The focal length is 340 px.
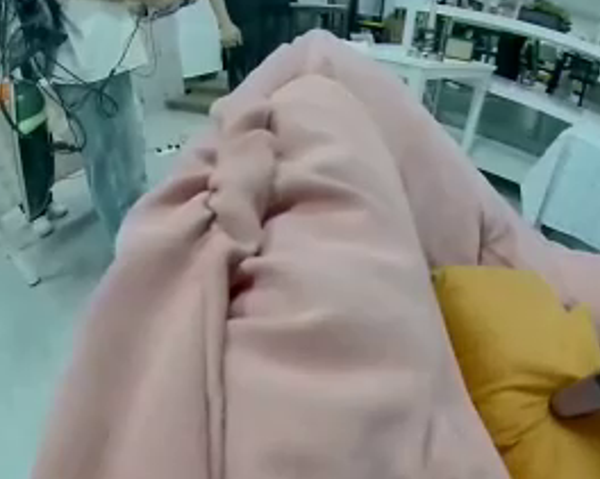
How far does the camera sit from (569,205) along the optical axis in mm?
1117

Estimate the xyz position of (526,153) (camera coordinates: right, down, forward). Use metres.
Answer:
(1.554, -0.729, 2.225)

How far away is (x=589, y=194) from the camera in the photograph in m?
1.046

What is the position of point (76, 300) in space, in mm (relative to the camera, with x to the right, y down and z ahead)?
(-1009, 208, 1491)

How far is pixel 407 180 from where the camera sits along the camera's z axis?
14.16 inches

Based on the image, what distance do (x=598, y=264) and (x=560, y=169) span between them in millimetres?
858

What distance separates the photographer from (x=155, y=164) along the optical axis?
8.187 ft

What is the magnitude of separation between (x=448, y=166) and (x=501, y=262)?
6.77 inches

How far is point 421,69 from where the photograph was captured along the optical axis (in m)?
1.289

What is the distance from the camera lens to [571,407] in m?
0.197

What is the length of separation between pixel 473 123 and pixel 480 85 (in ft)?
0.727

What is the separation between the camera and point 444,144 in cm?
40.5

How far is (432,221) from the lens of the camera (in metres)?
0.381

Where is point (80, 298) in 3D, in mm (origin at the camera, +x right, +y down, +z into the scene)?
(-990, 201, 1501)

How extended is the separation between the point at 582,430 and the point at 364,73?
395 millimetres

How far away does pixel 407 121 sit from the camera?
36.7 centimetres

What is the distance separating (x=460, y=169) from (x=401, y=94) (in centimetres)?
11.7
